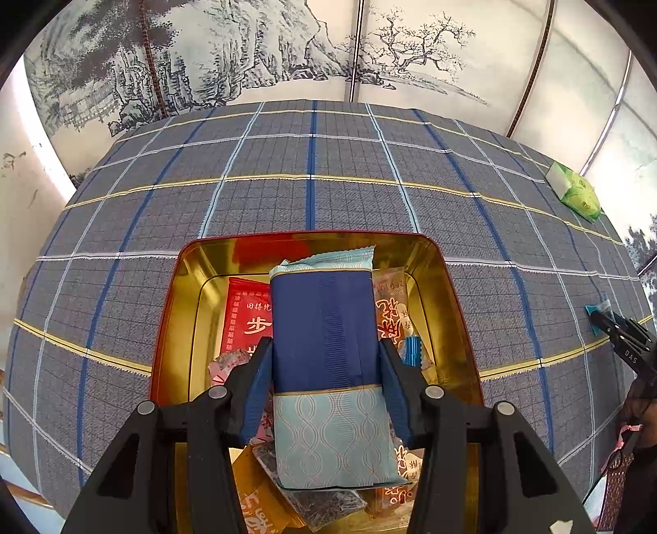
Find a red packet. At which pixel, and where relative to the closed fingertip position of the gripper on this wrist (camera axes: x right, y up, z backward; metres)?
[246,311], offset (-0.055, 0.013, -0.034)

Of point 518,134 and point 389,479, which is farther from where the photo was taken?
point 518,134

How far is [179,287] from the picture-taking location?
0.14 metres

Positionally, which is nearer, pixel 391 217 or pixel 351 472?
pixel 351 472

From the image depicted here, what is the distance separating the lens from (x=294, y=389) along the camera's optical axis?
9.7 centimetres

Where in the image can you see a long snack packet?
(326, 353)

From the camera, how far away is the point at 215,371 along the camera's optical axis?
0.11m

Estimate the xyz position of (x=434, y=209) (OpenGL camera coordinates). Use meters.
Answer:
(0.119, 0.078, -0.254)

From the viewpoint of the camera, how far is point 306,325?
0.11 meters

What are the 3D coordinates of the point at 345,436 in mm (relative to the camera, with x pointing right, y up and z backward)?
(8, -64, -90)

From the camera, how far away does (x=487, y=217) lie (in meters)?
0.26

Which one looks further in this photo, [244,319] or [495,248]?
[495,248]

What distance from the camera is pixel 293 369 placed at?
0.10 m

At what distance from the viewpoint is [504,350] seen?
17.3 centimetres

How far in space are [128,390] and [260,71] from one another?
0.65m

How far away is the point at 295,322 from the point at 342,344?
0.86 inches

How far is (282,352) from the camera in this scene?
102 mm

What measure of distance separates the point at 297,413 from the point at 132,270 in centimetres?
21.3

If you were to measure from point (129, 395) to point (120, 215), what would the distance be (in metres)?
0.22
